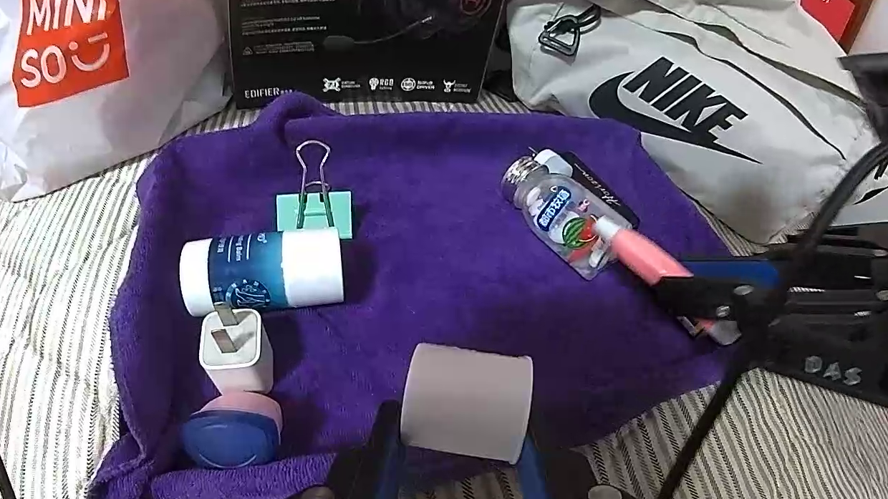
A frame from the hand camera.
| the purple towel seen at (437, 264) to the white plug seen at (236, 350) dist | 117 mm |
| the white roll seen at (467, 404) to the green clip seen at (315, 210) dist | 162 mm |
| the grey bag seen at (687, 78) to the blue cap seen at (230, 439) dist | 368 mm |
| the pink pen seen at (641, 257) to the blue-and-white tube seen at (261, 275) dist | 175 mm |
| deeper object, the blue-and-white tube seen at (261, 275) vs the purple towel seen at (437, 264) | The purple towel |
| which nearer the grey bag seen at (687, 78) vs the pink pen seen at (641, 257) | The pink pen |
